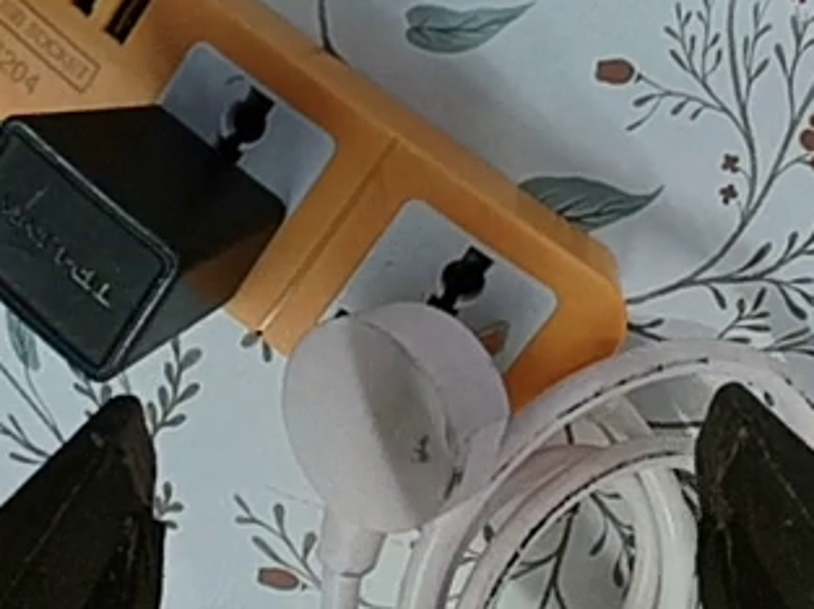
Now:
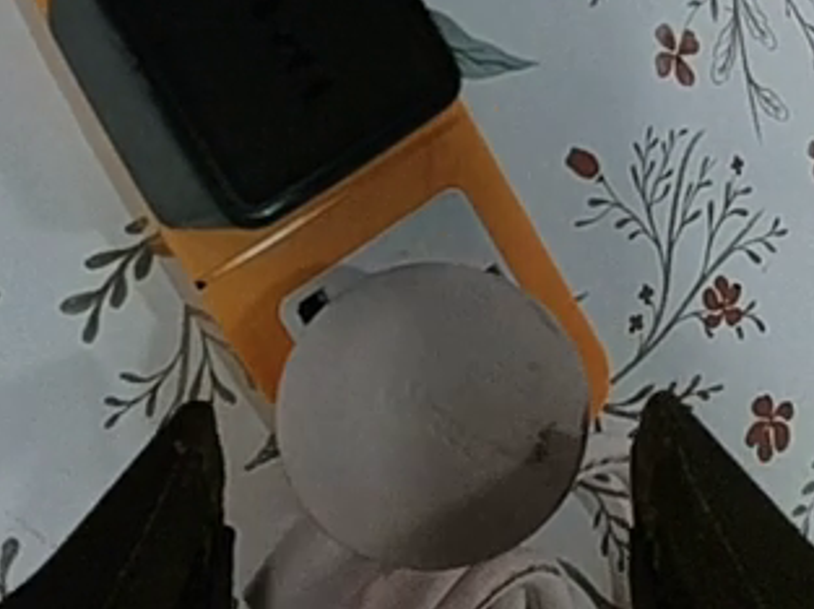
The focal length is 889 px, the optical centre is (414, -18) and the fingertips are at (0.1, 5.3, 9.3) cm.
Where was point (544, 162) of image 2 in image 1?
[575, 88]
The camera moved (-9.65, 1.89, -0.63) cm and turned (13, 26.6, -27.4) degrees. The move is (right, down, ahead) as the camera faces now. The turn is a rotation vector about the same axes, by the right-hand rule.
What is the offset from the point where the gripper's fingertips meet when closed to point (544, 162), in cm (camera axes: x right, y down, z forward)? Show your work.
In image 1: (575, 88)
Lens distortion: small
With the camera's turn undone = (575, 88) rotated by (-13, -26.6, 27.4) degrees = (37, 272)
Shift in x = 37 - 544 = -507 px
Pixels from centre = 37 - 414 = -377 px
Depth = (focal length * move right - pixels from centre * move ahead) / shift = (889 * (-9.65) - (-377) * (-0.63)) / (-507) = (-8578.85 - 237.51) / (-507) = -8816.36 / (-507) = 17.4 cm
Right of the camera = (x - centre x) * depth / focal length = (544 - 414) * 17.4 / 889 = 2.5 cm
Down from the camera = (y - centre y) * depth / focal length = (162 - (-18)) * 17.4 / 889 = 3.5 cm
Offset = (right, down, depth) - fingertips = (2.5, 3.5, 17.4) - (0.1, 5.3, 9.3) = (2.4, -1.8, 8.1) cm
Between the fingers? no
